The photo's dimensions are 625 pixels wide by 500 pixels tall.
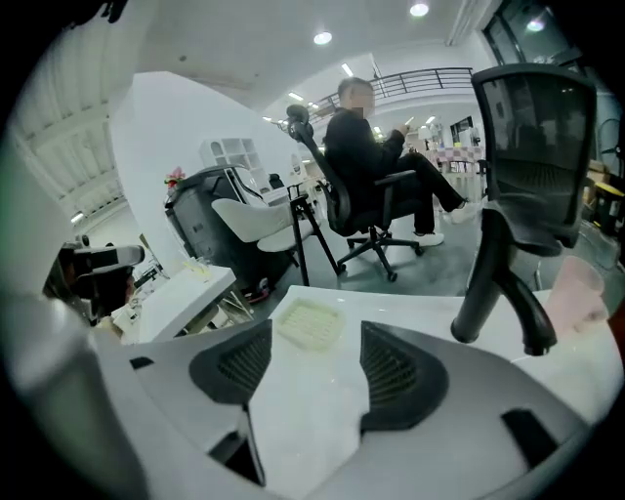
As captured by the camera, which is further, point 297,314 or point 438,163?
point 438,163

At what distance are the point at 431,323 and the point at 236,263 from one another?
3.587 ft

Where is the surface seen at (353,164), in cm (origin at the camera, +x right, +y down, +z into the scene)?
(17.3, -41.4, 64.6)

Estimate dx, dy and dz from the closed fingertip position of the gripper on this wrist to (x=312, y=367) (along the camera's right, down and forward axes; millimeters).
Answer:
(0, 127, 81)

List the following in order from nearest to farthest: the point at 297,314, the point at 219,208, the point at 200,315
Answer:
the point at 297,314, the point at 200,315, the point at 219,208

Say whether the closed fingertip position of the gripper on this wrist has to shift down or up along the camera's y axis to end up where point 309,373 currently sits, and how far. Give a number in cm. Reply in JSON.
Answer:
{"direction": "down", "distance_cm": 13.3}

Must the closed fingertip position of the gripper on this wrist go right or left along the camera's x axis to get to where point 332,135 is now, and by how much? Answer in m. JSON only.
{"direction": "right", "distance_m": 0.080}

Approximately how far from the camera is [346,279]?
3.447ft

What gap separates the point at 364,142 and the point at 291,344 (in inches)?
30.26

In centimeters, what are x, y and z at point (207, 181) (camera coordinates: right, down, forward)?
(-72.5, -45.2, 78.3)

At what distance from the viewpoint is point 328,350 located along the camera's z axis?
8.14 inches

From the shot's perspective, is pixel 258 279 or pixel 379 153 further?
pixel 258 279

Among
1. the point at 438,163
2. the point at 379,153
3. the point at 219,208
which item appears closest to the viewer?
the point at 379,153

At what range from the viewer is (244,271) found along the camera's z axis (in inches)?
39.82

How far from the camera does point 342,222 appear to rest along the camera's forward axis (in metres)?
0.83

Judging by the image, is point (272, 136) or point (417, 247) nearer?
point (417, 247)

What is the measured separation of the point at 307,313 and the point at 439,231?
147.5 centimetres

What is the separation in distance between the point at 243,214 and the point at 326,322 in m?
0.62

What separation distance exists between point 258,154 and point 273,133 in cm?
113.4

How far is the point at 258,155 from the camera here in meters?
2.44

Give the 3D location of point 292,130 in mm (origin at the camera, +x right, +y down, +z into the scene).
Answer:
(-153, -731, 748)

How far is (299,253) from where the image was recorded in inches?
31.29

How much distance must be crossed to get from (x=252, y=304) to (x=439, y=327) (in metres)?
1.23

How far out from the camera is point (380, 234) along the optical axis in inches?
44.28

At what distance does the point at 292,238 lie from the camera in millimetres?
847

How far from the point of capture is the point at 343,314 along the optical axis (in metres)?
0.26

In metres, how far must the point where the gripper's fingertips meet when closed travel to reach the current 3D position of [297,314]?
0.20
